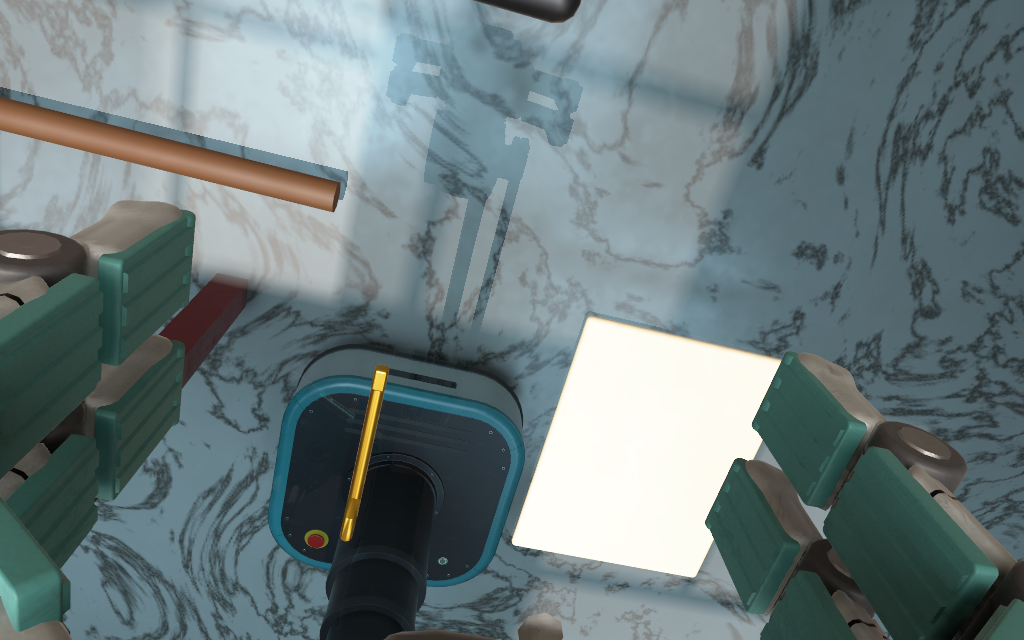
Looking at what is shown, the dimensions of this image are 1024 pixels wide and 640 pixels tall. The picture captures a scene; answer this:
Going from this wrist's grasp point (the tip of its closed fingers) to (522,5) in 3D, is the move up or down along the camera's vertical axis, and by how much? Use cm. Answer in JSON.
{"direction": "up", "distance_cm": 14.3}

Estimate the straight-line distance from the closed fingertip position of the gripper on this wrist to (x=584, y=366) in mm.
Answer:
260

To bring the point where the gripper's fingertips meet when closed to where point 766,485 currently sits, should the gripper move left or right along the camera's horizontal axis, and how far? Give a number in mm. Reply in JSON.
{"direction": "right", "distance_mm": 61}

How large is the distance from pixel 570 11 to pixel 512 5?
2.4cm

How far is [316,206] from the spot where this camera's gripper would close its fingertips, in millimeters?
229

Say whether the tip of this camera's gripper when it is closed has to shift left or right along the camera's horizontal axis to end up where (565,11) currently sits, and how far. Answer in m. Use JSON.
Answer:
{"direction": "right", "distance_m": 0.029}

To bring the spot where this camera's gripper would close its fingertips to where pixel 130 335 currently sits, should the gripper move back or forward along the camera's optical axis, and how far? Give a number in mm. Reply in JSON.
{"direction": "back", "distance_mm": 35}

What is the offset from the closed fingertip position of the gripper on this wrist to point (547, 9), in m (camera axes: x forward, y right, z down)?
(0.140, 0.021, -0.142)

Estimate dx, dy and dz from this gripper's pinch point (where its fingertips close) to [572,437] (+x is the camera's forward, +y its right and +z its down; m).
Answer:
(0.275, 0.043, 0.057)

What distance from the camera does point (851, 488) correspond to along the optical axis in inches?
4.66

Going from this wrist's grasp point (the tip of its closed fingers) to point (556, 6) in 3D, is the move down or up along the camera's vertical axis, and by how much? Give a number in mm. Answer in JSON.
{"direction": "up", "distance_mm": 142}

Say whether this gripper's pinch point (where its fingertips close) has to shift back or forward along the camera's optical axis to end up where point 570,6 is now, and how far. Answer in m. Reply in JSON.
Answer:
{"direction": "forward", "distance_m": 0.141}

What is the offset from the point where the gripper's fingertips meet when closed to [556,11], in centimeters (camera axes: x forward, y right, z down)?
(14.1, 2.5, -14.1)

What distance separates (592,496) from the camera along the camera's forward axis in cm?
44.3

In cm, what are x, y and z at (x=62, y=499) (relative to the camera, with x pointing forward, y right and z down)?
(10.3, -6.6, 2.6)

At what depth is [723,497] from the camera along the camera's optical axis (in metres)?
0.159

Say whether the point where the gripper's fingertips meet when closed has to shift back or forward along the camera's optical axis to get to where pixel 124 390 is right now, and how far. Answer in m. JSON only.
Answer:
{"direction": "back", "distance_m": 0.026}

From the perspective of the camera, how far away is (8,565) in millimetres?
56
